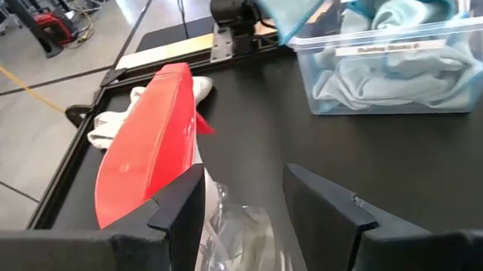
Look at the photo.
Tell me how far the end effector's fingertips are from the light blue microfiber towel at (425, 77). 13.6 inches
